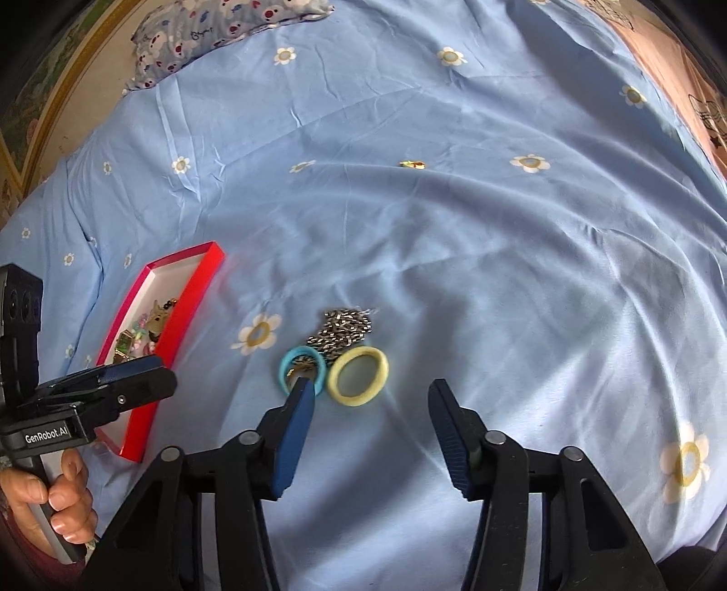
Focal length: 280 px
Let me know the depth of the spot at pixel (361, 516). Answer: 0.106 m
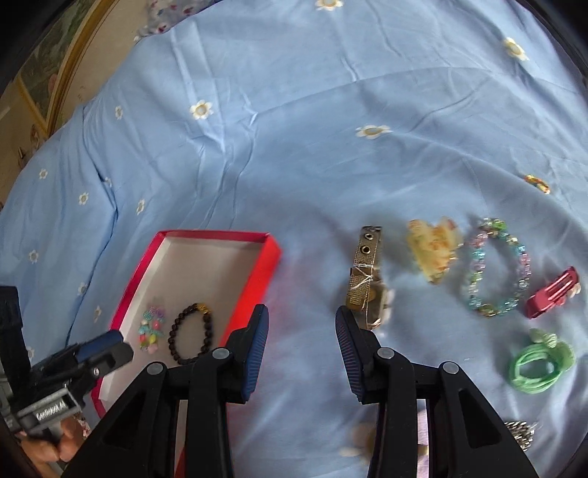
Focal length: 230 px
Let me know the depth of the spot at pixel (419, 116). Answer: 0.219 m
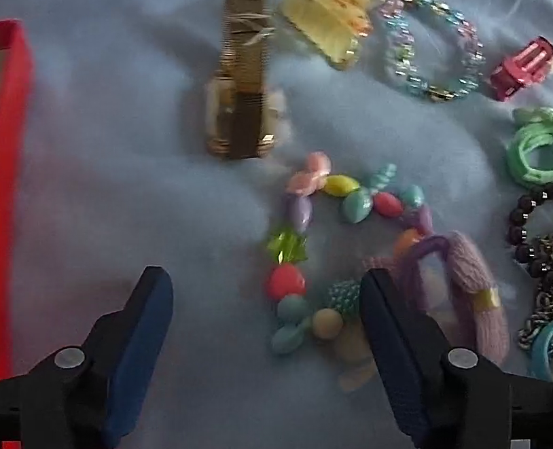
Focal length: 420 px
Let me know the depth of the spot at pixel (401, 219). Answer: 0.142 m
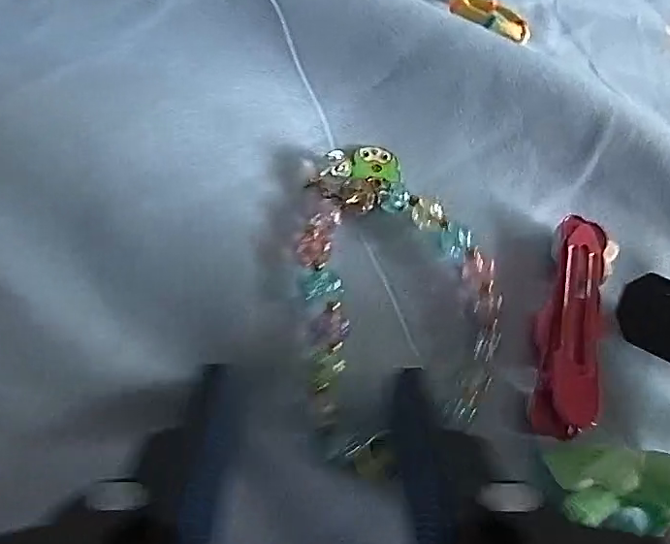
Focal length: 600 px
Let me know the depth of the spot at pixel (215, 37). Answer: 0.146 m
